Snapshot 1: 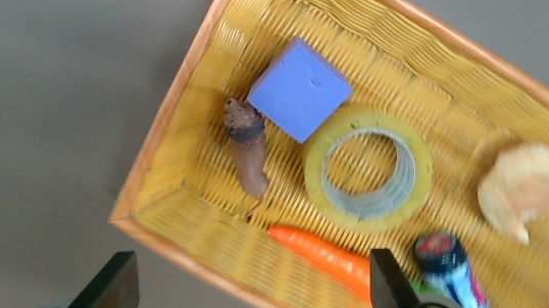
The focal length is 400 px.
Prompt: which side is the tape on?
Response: right

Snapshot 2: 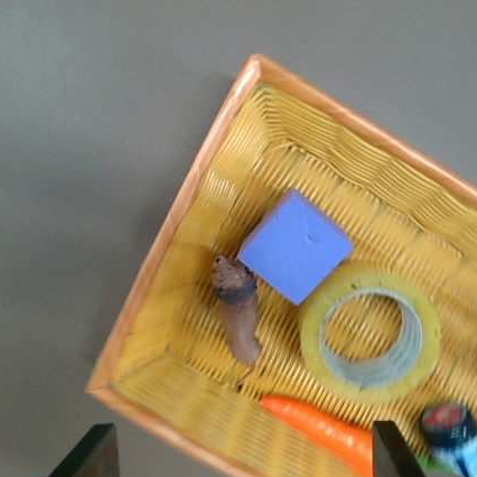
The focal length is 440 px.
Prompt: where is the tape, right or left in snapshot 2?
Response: right

